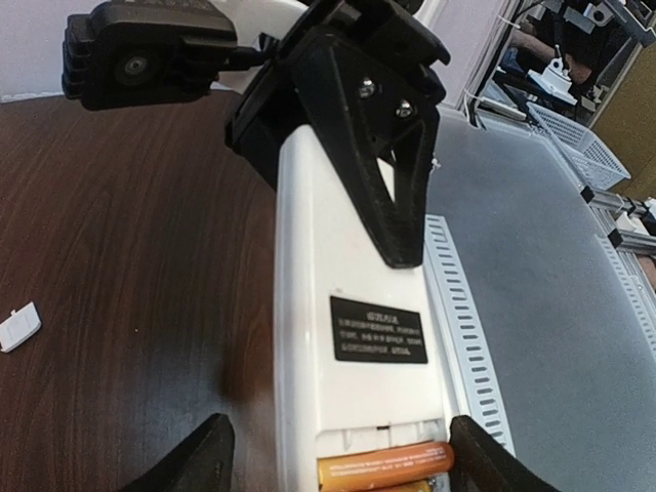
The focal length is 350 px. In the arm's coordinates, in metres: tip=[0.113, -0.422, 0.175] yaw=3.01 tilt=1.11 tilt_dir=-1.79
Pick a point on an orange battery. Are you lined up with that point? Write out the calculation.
Orange battery: at (384, 466)
Going straight down, the gripper lands at: (340, 435)
Error right in the image ≈ 0.008 m
Error up in the image ≈ -0.011 m
Image right, in the arm's axes = (cos(yaw), sin(yaw)) = (cos(3.01), sin(3.01)) = (-0.991, 0.131)
Image up, in the arm's axes = (-sin(yaw), cos(yaw)) = (-0.131, -0.991)
Move = error right × image right + error up × image up = 0.008 × (-0.991, 0.131) + (-0.011) × (-0.131, -0.991) = (-0.006, 0.012) m
Goal = tip + move = (0.113, -0.422) + (-0.006, 0.012) = (0.107, -0.410) m
Length of the move = √((-0.006)² + 0.012²) = 0.013 m
Lined up (within 0.02 m)? 0.013 < 0.02, so yes
